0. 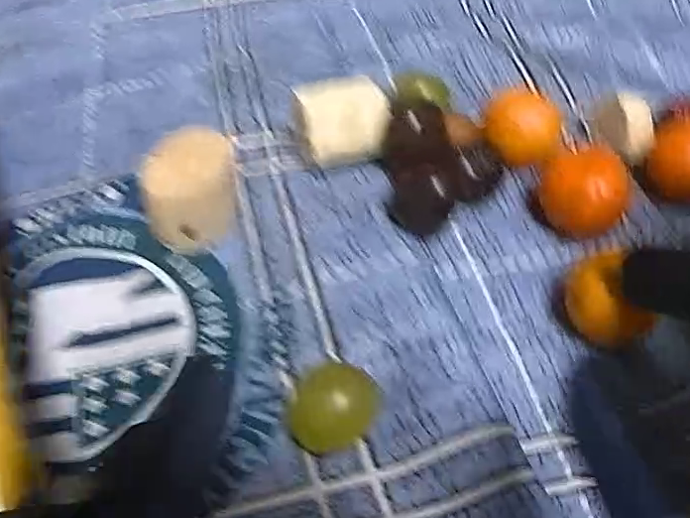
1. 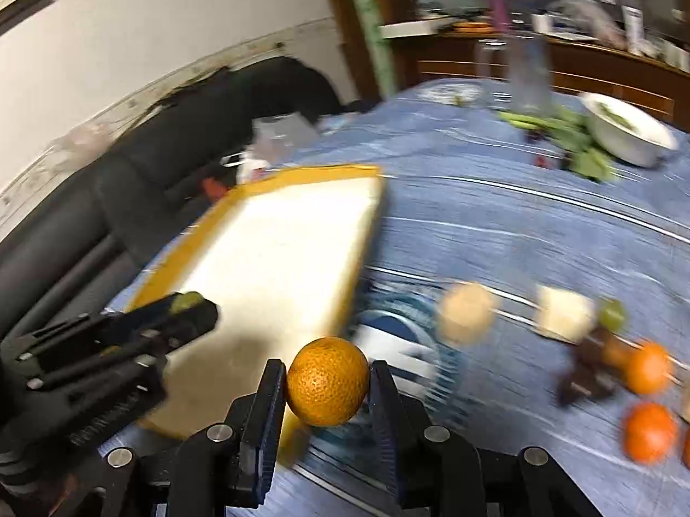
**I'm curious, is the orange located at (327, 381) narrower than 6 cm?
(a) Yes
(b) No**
a

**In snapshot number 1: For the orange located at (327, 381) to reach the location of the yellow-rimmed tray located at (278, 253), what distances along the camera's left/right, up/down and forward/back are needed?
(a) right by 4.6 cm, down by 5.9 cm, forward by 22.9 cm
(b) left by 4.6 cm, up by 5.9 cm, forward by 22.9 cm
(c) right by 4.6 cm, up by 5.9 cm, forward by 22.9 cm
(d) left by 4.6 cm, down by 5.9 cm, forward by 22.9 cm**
b

